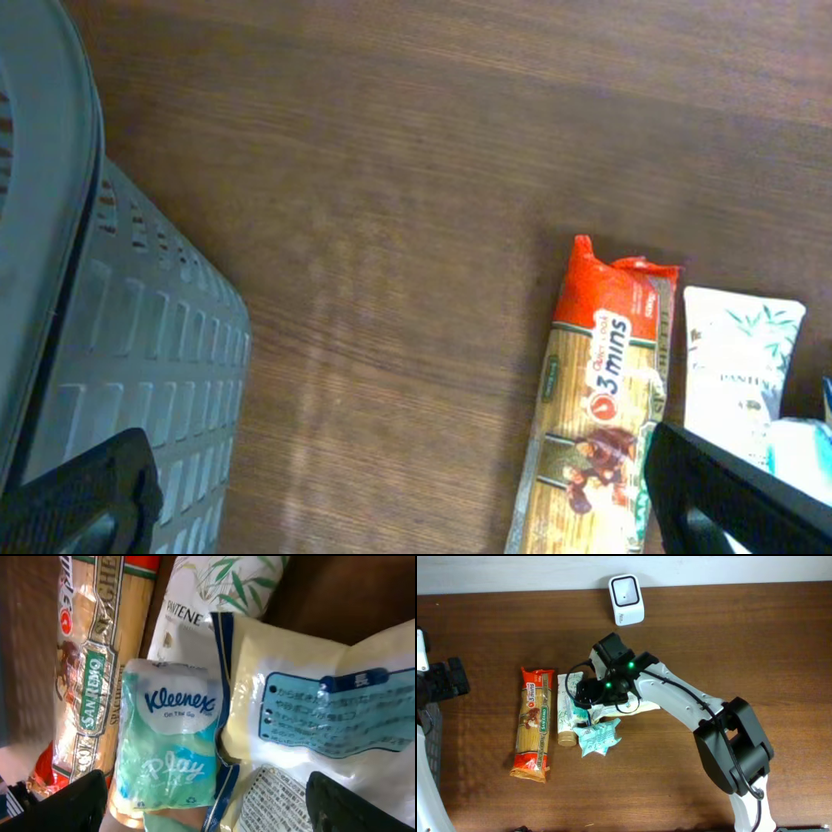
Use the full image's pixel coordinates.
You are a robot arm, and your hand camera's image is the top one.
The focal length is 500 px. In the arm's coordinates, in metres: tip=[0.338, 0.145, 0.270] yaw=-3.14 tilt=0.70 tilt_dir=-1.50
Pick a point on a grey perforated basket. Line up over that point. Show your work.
Grey perforated basket: pixel (2, 308)
Where the gripper would land: (422, 415)
Offset right in the picture ~ -0.070 m
Offset up in the picture ~ 0.025 m
Picture right, in the arm's axes = (cos(yaw), sin(yaw)) = (cos(-3.14), sin(-3.14)) = (-1.000, -0.002)
Picture up, in the arm's axes = (-sin(yaw), cos(yaw)) = (0.002, -1.000)
Move = offset right * picture right + offset up * picture up = -0.070 * (-1.000, -0.002) + 0.025 * (0.002, -1.000) = (0.070, -0.025) m
New position = tip + move = (0.338, 0.145) + (0.070, -0.025) = (0.408, 0.120) m
Distance to move = sqrt(0.070**2 + (-0.025)**2) = 0.074 m
Lined up before moving (within 0.02 m)? 0.074 >= 0.02, so no
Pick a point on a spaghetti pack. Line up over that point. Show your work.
Spaghetti pack: pixel (597, 416)
Where the gripper would land: (422, 415)
Offset right in the picture ~ 0.113 m
Offset up in the picture ~ 0.002 m
Picture right, in the arm's axes = (cos(yaw), sin(yaw)) = (cos(-3.14), sin(-3.14)) = (-1.000, -0.002)
Picture up, in the arm's axes = (-sin(yaw), cos(yaw)) = (0.002, -1.000)
Move = offset right * picture right + offset up * picture up = 0.113 * (-1.000, -0.002) + 0.002 * (0.002, -1.000) = (-0.113, -0.002) m
New position = tip + move = (0.338, 0.145) + (-0.113, -0.002) = (0.225, 0.143) m
Distance to move = sqrt((-0.113)**2 + (-0.002)**2) = 0.113 m
Lined up before moving (within 0.02 m)? 0.113 >= 0.02, so no
